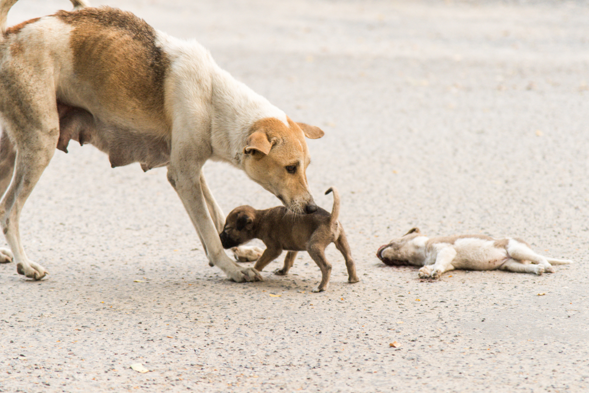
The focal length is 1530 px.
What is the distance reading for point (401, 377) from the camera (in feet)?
23.1

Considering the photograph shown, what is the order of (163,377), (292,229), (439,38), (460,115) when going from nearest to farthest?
(163,377) → (292,229) → (460,115) → (439,38)

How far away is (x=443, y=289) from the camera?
937cm

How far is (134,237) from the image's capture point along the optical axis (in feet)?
37.6

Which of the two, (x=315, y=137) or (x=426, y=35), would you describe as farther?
(x=426, y=35)

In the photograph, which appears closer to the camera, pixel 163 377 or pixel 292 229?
pixel 163 377

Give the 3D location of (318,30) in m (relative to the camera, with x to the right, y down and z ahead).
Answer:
(0.42, -2.93, 27.01)

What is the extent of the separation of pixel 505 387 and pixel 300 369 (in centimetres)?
98

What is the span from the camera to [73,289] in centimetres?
934

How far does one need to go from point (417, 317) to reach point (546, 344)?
3.05ft

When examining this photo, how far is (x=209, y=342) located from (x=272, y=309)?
36.3 inches

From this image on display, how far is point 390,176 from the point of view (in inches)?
559

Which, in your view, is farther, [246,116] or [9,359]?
[246,116]

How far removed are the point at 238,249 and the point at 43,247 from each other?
1452 mm

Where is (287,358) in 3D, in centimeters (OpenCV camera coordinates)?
(-4, 78, 745)

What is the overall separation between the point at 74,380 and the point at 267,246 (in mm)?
2790

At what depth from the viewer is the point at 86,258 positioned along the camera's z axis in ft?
34.6

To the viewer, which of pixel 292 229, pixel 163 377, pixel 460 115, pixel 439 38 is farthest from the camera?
pixel 439 38

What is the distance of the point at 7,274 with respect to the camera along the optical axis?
32.5 ft

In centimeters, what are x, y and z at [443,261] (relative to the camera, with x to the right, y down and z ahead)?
(95, 42, 981)

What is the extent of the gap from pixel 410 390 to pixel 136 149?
3704 mm

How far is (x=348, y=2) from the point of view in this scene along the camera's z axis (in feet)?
102

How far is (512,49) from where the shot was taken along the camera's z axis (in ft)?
80.6
